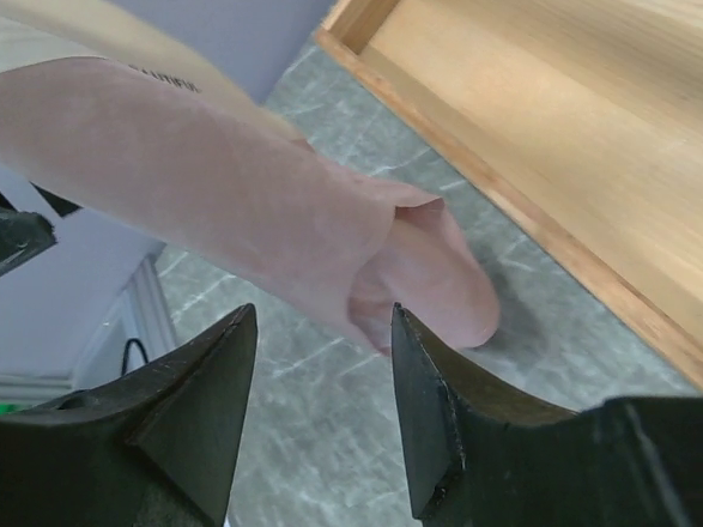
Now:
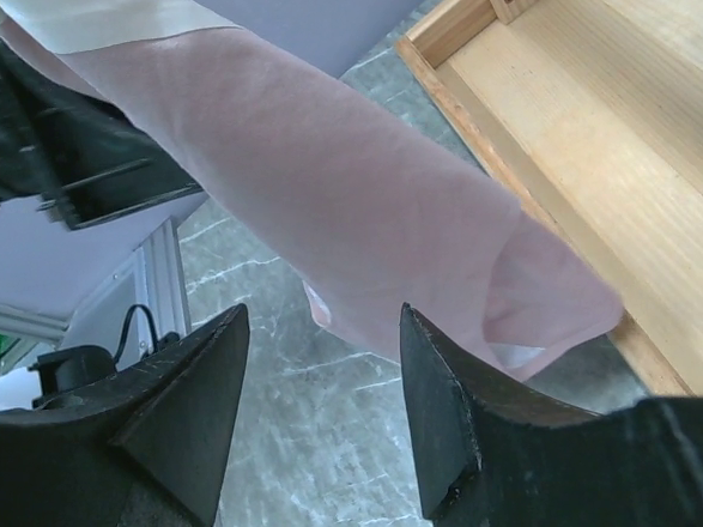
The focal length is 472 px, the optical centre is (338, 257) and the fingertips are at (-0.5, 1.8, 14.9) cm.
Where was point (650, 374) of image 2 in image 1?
[596, 282]
